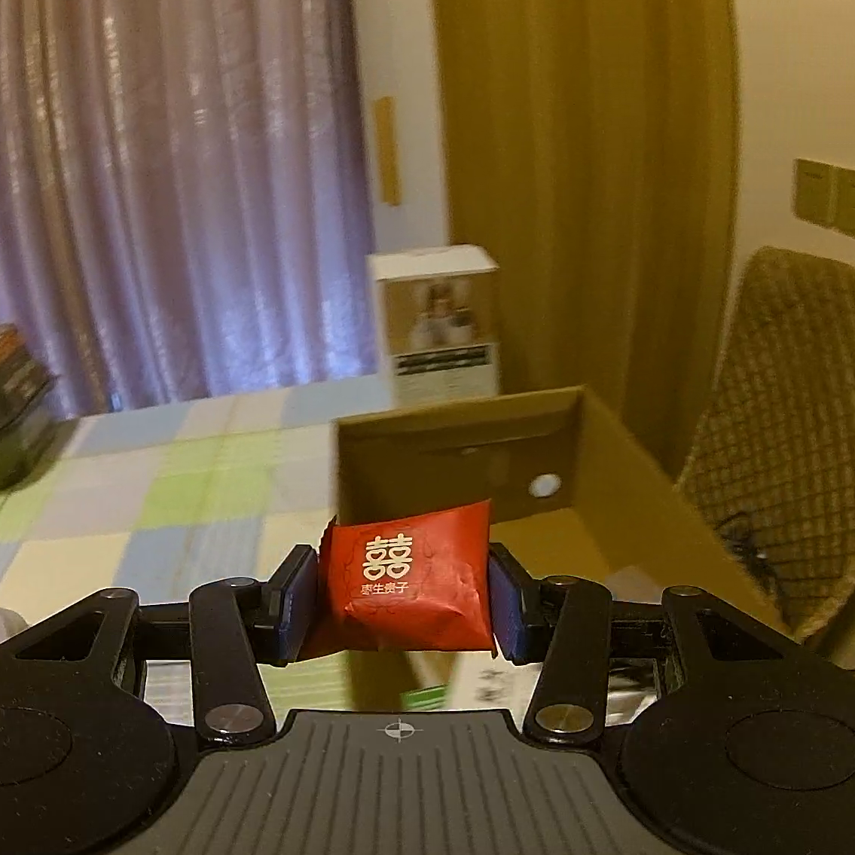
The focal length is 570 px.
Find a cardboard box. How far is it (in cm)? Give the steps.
Pixel: (435, 299)
Edges: (376, 331), (496, 320)
Size in pixels = √((496 − 376)² + (331 − 320)²) = 121 px
Real size ≈ 13.6 cm
Distance from the camera = focal length × real size / size in pixels = 570 × 13.6 / 121 = 64.1 cm
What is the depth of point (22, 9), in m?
0.954
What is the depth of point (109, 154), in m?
1.269
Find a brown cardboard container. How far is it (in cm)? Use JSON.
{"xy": [615, 513], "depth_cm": 42.0}
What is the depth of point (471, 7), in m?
0.582
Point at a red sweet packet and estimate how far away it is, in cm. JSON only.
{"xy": [401, 584], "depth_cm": 12.7}
